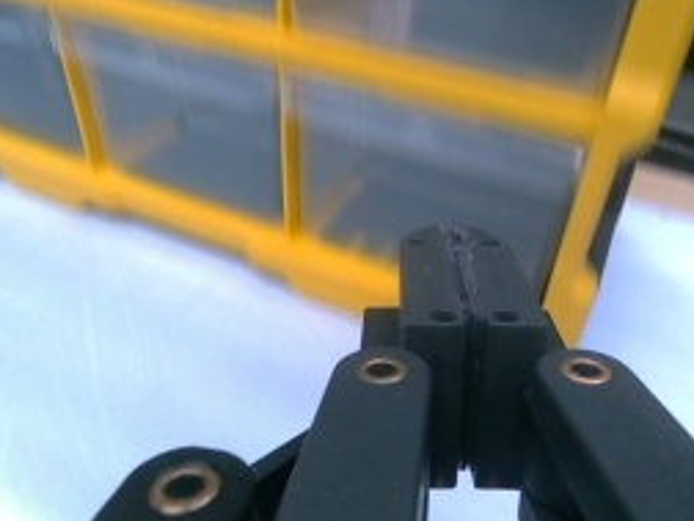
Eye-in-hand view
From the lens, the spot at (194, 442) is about 8.8 inches away.
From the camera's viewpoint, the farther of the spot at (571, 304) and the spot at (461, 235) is the spot at (571, 304).
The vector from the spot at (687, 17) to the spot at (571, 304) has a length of 4.0 inches.
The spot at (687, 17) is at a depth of 6.0 inches.
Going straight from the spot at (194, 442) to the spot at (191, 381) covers 1.2 inches.
